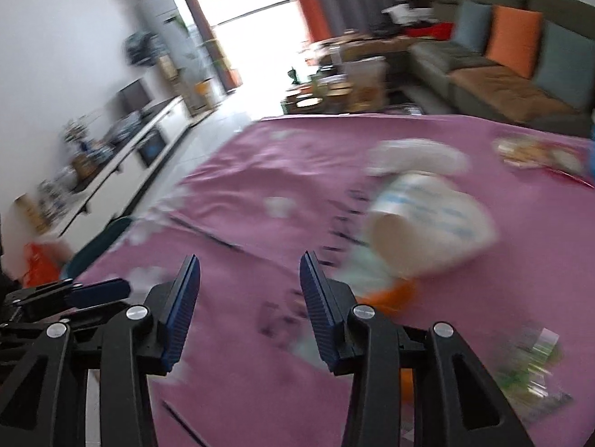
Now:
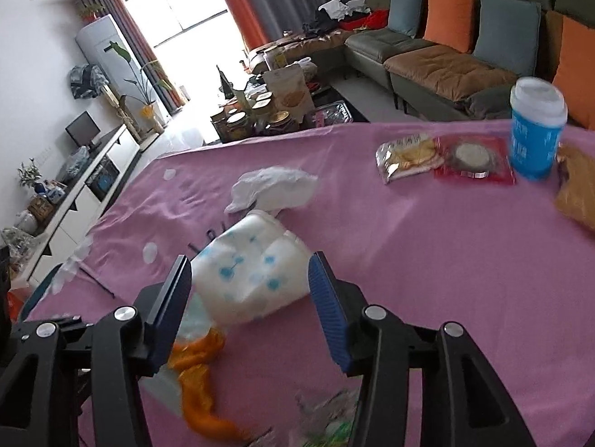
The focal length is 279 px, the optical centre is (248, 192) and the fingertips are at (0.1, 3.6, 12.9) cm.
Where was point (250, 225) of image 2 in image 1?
[428, 182]
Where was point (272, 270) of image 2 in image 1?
[463, 224]
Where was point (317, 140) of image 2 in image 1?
[439, 124]
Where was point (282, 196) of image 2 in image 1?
[436, 164]
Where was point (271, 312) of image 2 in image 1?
[459, 263]
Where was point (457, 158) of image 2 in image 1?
[558, 160]
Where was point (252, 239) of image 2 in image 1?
[432, 195]
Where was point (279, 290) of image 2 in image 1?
[472, 242]
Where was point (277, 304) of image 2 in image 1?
[465, 255]
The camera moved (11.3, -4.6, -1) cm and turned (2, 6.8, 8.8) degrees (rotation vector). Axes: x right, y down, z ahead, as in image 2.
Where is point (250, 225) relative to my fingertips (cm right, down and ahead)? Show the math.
In image 1: (428, 182)
Lens distortion: too large to triangulate
Depth by eye ≈ 21.5 cm
Right of the camera = (x − centre x) × depth / focal length = (250 − 248) × 21.5 / 279 = 0.2 cm
Down from the camera = (y − centre y) × depth / focal length = (225 − 192) × 21.5 / 279 = 2.5 cm
Offset = (right, down, depth) − fingertips = (0.2, 2.5, 21.5) − (0.1, 3.6, 12.9) = (0.1, -1.1, 8.6) cm
Between the fingers? no
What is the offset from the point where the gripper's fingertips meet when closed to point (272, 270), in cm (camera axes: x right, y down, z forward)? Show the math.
In image 1: (463, 224)
Lens distortion: too large to triangulate
Depth by eye ≈ 17.6 cm
Right of the camera ≈ 1.6 cm
Down from the camera ≈ 5.1 cm
Offset = (right, down, depth) − fingertips = (1.6, 5.1, 17.6) − (0.1, 3.6, 12.9) = (1.5, 1.5, 4.7) cm
Between the fingers? no
